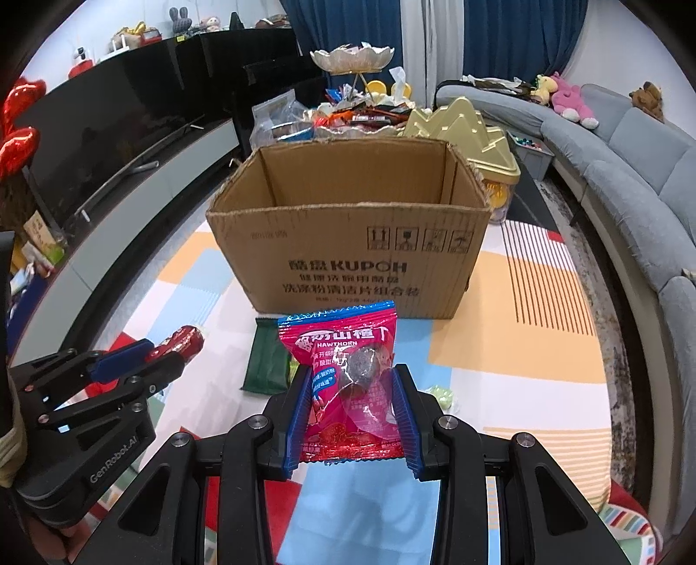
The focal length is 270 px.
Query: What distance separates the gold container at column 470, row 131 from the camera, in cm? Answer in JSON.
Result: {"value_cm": 30.4}
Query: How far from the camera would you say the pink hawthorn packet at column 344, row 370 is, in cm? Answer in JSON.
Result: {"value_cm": 11.1}
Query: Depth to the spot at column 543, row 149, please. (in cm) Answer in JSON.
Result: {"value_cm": 115.0}
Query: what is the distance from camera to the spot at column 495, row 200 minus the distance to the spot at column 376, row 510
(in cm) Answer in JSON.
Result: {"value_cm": 17.8}
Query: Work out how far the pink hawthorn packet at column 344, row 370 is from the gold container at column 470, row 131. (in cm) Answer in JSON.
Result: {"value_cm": 37.7}
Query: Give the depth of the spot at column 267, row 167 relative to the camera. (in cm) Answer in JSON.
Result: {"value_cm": 29.7}
